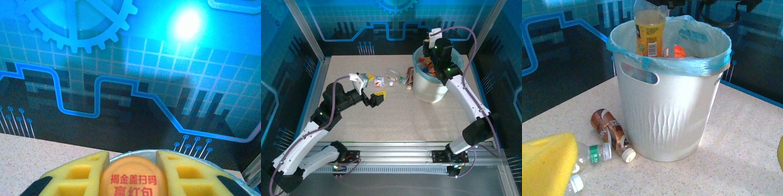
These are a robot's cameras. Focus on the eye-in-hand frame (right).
fingertip plane to the bin located at (x=669, y=112) (metres): 0.26
the orange-labelled bottle located at (x=649, y=32) ahead of fingertips along the gripper's axis (metres): 0.29
fingertip advance needed to reach the blue bag located at (x=707, y=63) (metres): 0.26
sideways offset of the blue bag located at (x=707, y=63) from fingertips (metres; positive means right): +0.05
the orange-labelled bottle located at (x=649, y=32) left/right of gripper: left
the bin located at (x=669, y=112) horizontal side vs hand: left
